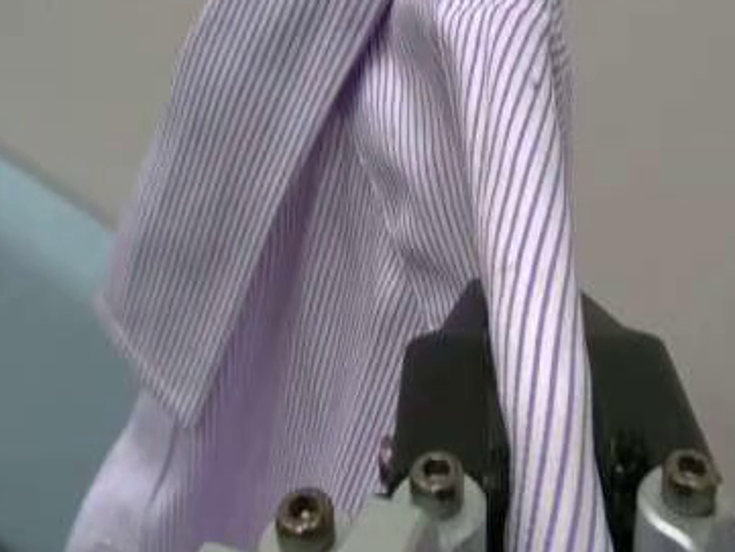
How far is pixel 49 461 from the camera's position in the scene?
981mm

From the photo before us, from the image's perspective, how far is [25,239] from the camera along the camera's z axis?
95.3 cm

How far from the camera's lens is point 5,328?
38.21 inches

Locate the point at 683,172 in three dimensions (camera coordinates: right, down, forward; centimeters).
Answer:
(32.6, -8.2, 65.3)

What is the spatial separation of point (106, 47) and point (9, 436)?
0.446 metres

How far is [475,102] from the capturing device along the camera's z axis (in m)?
0.132

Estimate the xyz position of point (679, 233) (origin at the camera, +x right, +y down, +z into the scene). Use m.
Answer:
(0.328, -0.035, 0.665)

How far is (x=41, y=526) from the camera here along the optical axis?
1.024m

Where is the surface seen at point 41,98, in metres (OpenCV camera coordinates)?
(-0.416, -0.170, 0.932)

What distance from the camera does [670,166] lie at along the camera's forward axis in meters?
0.657

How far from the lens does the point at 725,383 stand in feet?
2.211

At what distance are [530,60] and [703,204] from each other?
607 mm

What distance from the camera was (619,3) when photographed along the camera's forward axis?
649 millimetres

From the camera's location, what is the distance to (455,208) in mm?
156
